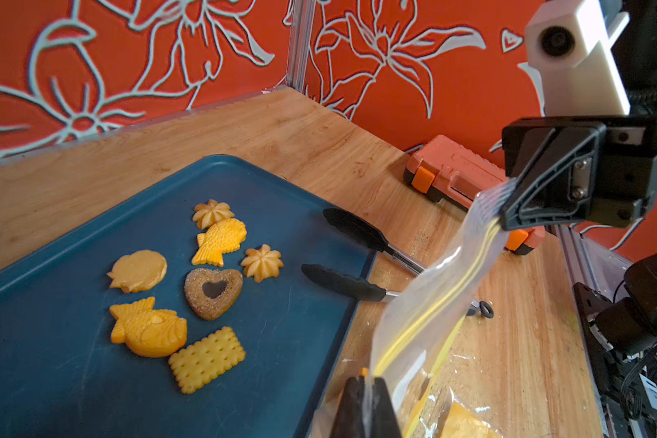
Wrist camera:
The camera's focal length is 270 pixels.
If we only count the gripper's forward direction, how far is the tray at 58,380 from the fingertips? Answer in a sentence. Answer: Along where the gripper points, the separation between its tips and the tray at 58,380 is 6.5 cm.
Is the tray at 58,380 on the gripper's right or left side? Answer in a sentence. Answer: The tray at 58,380 is positioned to the gripper's left.
